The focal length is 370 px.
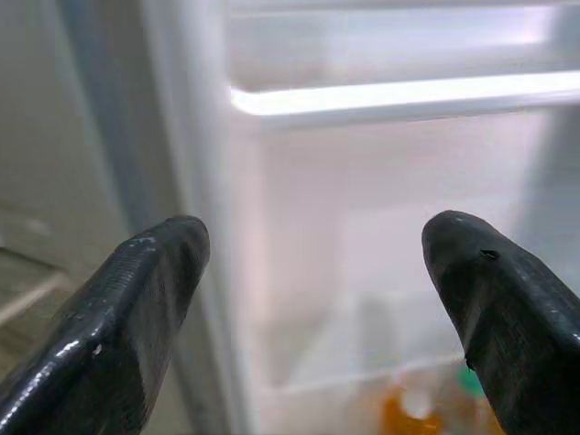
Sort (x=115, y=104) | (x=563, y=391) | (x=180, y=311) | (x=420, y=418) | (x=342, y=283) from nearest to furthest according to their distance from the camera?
(x=563, y=391)
(x=180, y=311)
(x=115, y=104)
(x=342, y=283)
(x=420, y=418)

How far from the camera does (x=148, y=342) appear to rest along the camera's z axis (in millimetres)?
68

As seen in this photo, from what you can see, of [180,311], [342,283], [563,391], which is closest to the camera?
[563,391]

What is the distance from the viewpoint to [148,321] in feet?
0.222

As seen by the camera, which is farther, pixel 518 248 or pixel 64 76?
pixel 64 76

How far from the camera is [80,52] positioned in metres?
0.193

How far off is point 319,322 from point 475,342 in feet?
0.830

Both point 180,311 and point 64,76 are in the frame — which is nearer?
point 180,311

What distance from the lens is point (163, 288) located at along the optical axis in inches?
2.89

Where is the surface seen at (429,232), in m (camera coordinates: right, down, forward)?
(0.037, 0.004, 0.099)

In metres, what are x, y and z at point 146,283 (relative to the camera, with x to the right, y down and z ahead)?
(-0.025, 0.012, 0.066)

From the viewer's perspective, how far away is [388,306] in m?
0.328

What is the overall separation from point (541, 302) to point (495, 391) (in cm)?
2.3

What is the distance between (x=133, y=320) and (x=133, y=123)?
0.556 ft

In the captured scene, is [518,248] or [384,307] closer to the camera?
[518,248]

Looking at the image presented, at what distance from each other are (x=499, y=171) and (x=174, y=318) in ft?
0.892

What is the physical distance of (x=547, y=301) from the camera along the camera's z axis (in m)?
0.060

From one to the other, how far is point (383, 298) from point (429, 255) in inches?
9.34

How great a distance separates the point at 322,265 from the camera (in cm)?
29.7

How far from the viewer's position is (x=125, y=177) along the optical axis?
0.234 meters

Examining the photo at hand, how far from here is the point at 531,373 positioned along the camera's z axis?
0.062 m

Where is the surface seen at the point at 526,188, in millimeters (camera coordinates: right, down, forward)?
(185, -23, 291)
